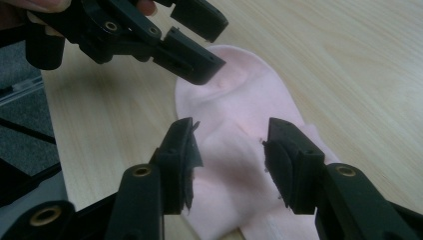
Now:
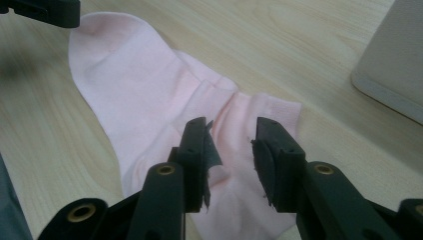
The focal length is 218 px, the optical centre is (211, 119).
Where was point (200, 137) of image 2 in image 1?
on the gripper
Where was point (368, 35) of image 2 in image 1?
out of view
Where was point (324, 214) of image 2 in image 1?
on the gripper
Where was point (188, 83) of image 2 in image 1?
hidden
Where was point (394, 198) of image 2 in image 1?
out of view
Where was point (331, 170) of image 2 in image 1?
on the gripper
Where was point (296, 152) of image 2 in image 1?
on the gripper
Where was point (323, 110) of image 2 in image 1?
out of view
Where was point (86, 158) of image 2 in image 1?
out of view
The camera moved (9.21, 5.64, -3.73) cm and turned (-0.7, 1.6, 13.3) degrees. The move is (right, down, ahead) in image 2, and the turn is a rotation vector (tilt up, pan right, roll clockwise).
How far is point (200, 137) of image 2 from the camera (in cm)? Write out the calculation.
Match in image 1: it moves with the camera, so can't triangulate
Estimated depth ~ 8.4 cm
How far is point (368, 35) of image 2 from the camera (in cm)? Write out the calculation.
Match in image 1: out of view, so can't triangulate
Estimated depth ~ 16.7 cm
